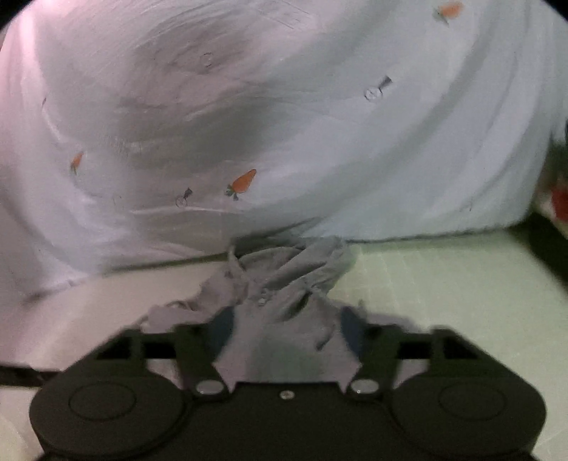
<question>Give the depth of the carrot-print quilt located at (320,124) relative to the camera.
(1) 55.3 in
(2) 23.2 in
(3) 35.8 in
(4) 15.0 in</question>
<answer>4</answer>
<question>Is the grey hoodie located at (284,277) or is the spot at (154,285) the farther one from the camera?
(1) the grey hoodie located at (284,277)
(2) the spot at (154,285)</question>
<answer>2</answer>
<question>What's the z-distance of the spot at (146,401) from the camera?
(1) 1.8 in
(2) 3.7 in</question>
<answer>1</answer>
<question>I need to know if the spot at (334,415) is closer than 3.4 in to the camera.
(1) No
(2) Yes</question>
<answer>2</answer>
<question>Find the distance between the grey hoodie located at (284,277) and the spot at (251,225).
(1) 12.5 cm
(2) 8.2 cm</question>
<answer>1</answer>
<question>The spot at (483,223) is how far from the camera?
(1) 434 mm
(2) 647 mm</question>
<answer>1</answer>
